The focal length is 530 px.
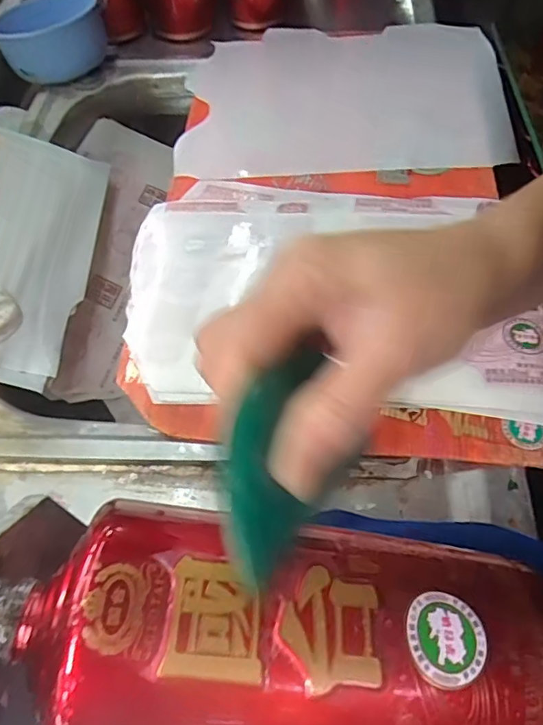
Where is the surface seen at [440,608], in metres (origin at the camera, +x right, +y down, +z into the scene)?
(0.056, 0.081, 0.174)

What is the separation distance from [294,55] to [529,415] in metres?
0.42

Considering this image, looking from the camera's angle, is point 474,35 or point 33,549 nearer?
point 33,549

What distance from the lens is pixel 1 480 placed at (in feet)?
1.06

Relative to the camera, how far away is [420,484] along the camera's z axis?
12.17 inches

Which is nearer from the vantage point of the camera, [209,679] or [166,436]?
[209,679]

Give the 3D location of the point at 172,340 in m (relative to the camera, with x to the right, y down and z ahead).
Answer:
(-0.066, -0.014, 0.357)

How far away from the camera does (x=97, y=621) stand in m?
0.15

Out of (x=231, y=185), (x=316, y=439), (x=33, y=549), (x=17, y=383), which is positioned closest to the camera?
(x=316, y=439)

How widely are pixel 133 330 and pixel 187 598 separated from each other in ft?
0.78

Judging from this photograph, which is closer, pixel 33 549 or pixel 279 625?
pixel 279 625

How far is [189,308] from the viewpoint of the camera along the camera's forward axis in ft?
1.21

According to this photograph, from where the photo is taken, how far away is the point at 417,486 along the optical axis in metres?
0.31

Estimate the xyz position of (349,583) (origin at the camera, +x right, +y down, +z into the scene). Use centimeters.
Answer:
(2.5, 7.2, 17.2)

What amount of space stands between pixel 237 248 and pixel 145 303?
8.2 cm

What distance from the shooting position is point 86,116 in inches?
21.62

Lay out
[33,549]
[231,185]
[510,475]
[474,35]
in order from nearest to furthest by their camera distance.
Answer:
1. [33,549]
2. [510,475]
3. [231,185]
4. [474,35]

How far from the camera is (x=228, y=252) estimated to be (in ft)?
1.31

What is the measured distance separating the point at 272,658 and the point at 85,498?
197mm

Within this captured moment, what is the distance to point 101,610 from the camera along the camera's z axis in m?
0.15

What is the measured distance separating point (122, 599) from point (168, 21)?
23.07 inches

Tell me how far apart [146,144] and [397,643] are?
0.52 meters

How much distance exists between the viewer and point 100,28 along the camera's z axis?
20.15 inches
